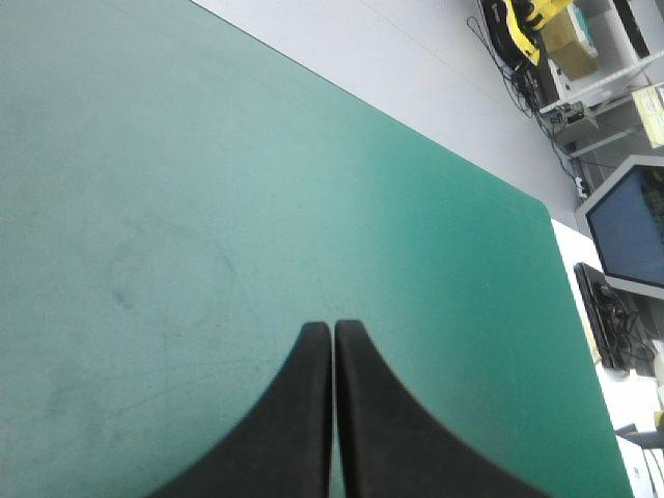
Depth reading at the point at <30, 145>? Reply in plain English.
Estimated at 33.0 cm.
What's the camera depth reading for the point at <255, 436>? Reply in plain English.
Roughly 7.3 cm from the viewpoint.
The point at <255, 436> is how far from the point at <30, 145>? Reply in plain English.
The distance is about 32.3 cm.
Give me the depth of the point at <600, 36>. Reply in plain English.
Depth: 358.3 cm.
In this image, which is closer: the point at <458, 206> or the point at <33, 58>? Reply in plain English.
The point at <33, 58>, it seems.
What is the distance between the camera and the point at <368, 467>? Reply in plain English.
About 6.4 cm from the camera.
